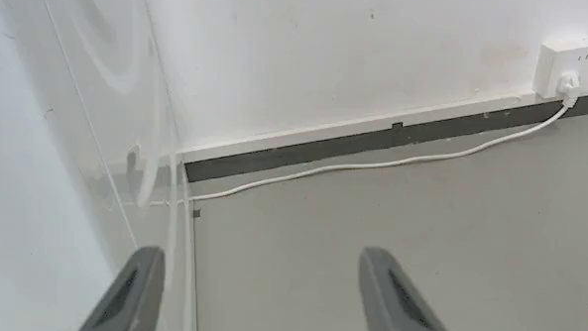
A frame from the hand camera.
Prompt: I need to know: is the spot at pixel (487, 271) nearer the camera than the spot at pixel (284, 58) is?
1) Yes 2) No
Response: 1

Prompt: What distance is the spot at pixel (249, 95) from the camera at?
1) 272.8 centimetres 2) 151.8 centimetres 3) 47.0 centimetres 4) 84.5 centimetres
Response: 4

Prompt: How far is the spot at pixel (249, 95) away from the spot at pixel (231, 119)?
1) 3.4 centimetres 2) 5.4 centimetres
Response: 2

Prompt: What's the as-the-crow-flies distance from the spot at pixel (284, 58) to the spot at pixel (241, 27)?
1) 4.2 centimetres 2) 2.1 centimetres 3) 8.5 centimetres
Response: 3

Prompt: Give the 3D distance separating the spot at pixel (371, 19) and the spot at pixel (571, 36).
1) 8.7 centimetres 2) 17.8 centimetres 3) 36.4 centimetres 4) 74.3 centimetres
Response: 3

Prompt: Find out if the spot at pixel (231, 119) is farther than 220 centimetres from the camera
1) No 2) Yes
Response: 1

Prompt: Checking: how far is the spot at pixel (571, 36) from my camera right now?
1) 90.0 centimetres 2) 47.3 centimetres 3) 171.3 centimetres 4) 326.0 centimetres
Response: 1

